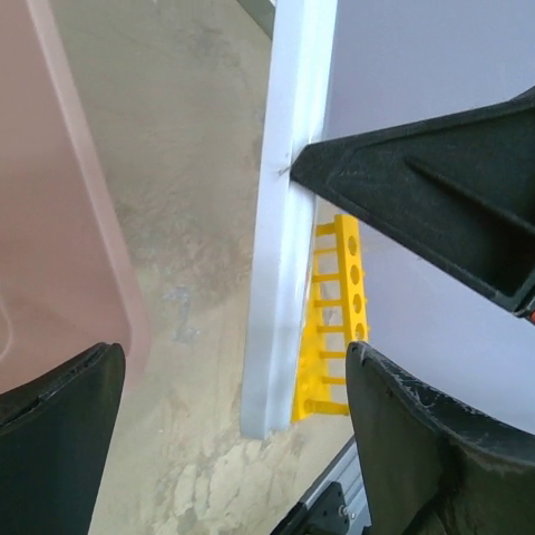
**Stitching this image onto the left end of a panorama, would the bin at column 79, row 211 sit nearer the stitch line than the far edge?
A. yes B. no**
B.

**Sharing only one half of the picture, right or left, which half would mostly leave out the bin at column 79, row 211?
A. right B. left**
A.

